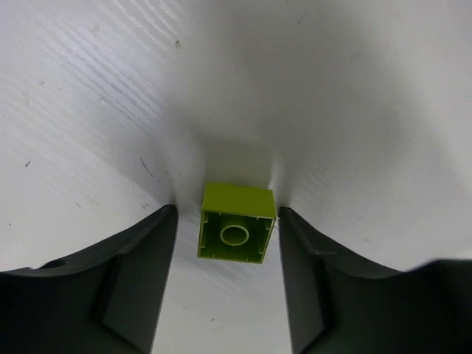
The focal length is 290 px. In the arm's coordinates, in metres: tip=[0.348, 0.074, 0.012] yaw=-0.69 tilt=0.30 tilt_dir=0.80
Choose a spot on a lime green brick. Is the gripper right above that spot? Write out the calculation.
Lime green brick: at (238, 214)
Going straight down, the gripper lands at: (224, 212)
Gap right in the picture ≈ 0.006 m
Gap up in the picture ≈ 0.016 m
Picture right, in the arm's axes = (cos(yaw), sin(yaw)) = (cos(-0.69), sin(-0.69)) = (0.771, -0.637)
Picture up, in the arm's axes = (-sin(yaw), cos(yaw)) = (0.637, 0.771)
Move = gap right × picture right + gap up × picture up = 0.006 × (0.771, -0.637) + 0.016 × (0.637, 0.771) = (0.015, 0.009) m
Goal = tip + move = (0.348, 0.074) + (0.015, 0.009) = (0.363, 0.083) m
Distance to move = √(0.015² + 0.009²) = 0.017 m
Lined up (within 0.02 m)? 0.017 < 0.02, so yes
